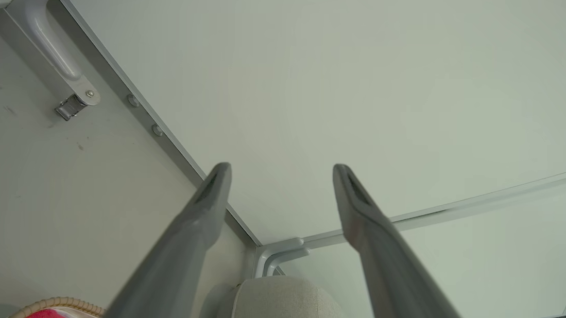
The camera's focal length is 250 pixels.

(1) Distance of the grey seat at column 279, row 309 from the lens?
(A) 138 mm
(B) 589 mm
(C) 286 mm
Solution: (B)
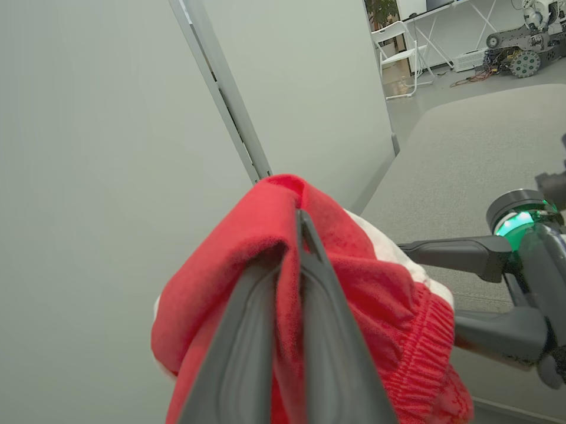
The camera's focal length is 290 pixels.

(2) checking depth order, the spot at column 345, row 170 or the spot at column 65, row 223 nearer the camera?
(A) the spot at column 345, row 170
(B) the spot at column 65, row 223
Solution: (B)
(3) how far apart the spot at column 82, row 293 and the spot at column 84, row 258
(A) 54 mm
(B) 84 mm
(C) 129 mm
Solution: (A)
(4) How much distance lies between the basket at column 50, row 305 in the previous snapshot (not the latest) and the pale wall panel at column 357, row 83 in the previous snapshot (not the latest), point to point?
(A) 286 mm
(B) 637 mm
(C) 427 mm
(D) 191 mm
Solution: (B)
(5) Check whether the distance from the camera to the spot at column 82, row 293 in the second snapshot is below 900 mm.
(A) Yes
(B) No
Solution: (A)
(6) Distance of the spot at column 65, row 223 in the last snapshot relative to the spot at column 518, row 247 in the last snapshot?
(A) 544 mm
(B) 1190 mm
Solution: (A)
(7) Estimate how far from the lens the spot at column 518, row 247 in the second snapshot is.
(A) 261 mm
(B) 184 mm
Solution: (B)
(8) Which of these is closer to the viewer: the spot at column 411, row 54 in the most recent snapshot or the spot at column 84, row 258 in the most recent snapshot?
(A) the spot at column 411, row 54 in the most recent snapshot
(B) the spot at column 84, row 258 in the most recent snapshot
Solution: (B)
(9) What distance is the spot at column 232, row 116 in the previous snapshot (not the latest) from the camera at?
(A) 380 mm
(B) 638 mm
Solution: (B)
